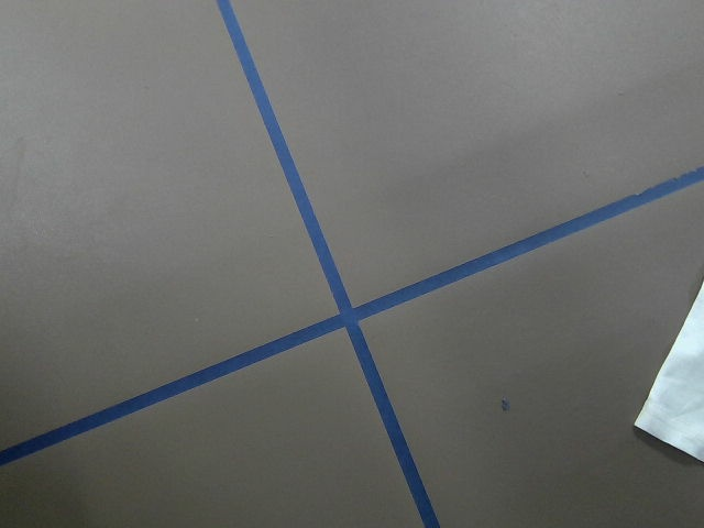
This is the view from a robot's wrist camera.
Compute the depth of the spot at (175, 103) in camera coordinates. 40.7 cm
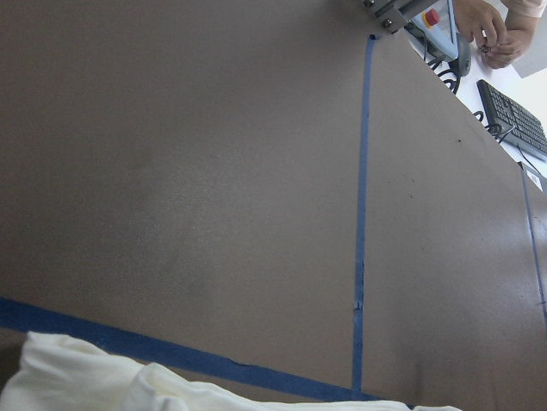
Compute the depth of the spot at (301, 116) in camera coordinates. 30.3 cm
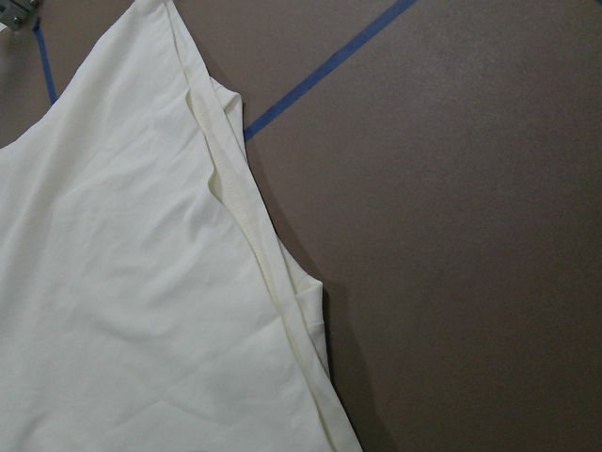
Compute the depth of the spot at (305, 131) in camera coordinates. 30.0 cm
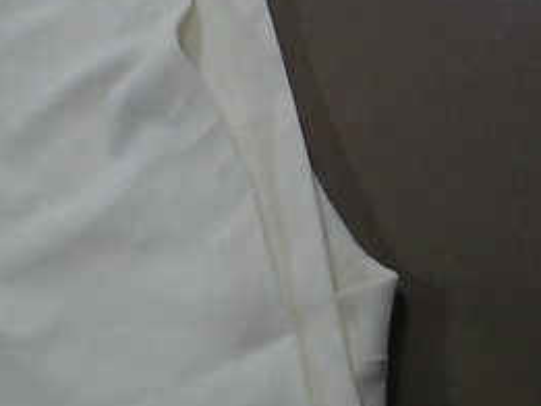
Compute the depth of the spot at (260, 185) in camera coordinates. 29.5 cm
